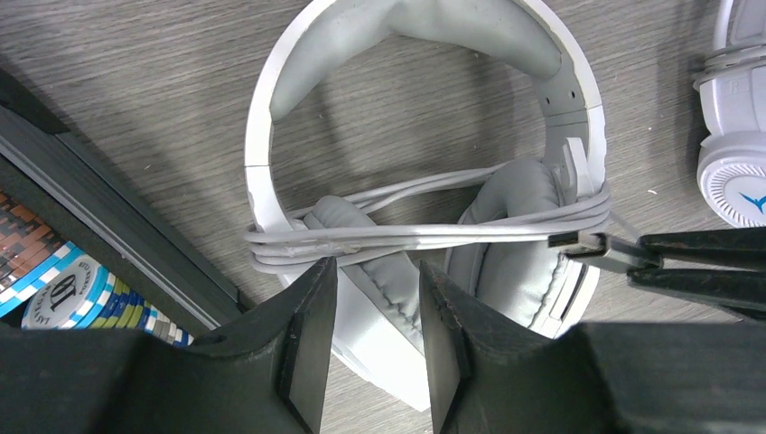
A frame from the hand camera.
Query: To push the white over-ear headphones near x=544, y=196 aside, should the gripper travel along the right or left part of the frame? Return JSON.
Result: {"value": "right"}
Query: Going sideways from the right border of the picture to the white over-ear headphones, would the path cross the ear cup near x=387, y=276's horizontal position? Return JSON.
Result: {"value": "no"}
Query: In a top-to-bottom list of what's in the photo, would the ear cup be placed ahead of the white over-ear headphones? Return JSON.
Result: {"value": "no"}
